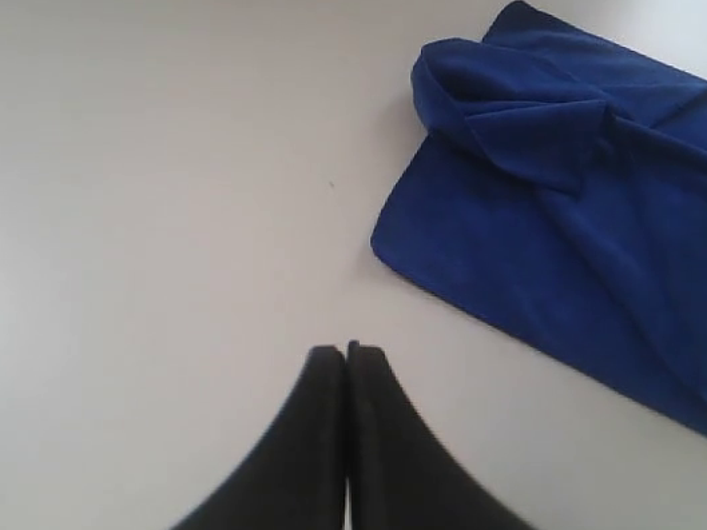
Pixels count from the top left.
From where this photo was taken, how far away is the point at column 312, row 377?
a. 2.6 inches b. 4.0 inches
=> b.
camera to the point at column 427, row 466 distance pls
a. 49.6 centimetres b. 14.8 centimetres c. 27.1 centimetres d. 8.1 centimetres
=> d.
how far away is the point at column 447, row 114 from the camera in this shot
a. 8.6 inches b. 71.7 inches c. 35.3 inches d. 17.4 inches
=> d.
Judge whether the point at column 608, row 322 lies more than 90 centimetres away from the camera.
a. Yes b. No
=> b.
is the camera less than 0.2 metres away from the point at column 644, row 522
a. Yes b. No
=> b.
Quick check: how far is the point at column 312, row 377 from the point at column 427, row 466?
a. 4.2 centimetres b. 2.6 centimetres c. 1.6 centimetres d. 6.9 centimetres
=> b.
